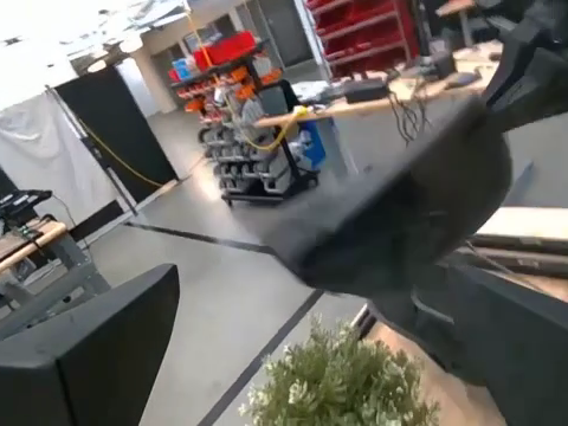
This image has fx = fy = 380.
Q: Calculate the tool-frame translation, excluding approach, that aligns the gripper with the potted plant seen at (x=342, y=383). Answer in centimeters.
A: Right by 4.4 centimeters, down by 20.4 centimeters
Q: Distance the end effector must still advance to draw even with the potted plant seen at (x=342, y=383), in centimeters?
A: About 17.5 centimeters
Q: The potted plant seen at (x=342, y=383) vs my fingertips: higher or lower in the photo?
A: Lower
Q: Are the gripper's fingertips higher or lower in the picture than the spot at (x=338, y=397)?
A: Higher
